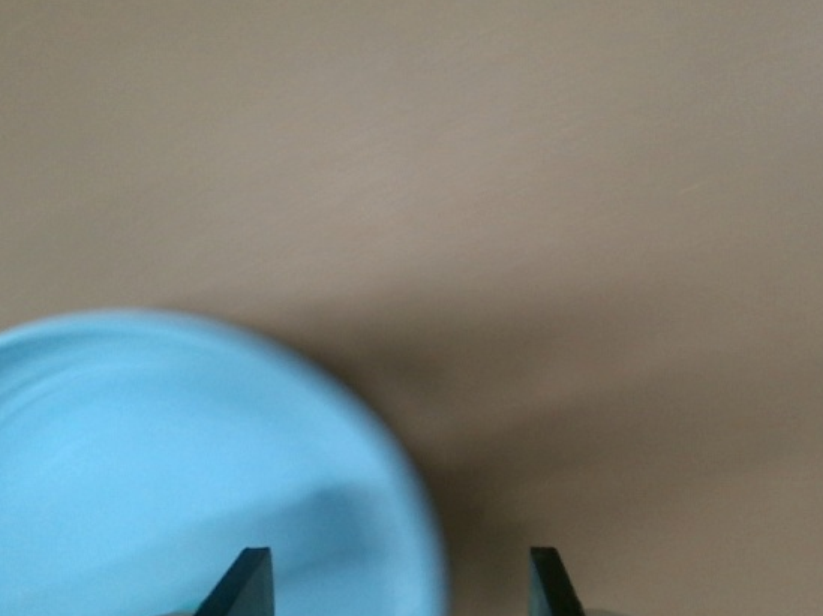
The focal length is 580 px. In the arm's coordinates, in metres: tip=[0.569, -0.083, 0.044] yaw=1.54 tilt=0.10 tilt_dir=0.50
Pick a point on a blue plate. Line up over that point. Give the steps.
Blue plate: at (134, 448)
Where the gripper would land: (400, 522)
Gap right in the image ≈ -0.093 m
Gap up in the image ≈ 0.023 m
Image right, in the arm's axes = (cos(yaw), sin(yaw)) = (cos(1.54), sin(1.54)) = (0.031, 1.000)
Image up, in the arm's axes = (-sin(yaw), cos(yaw)) = (-1.000, 0.031)
Move = gap right * image right + gap up * image up = -0.093 * (0.031, 1.000) + 0.023 * (-1.000, 0.031) = (-0.026, -0.092) m
New position = tip + move = (0.569, -0.083) + (-0.026, -0.092) = (0.543, -0.175) m
Length of the move = sqrt((-0.026)^2 + (-0.092)^2) = 0.096 m
Lined up to begin with (within 0.02 m)? 0.096 >= 0.02, so no
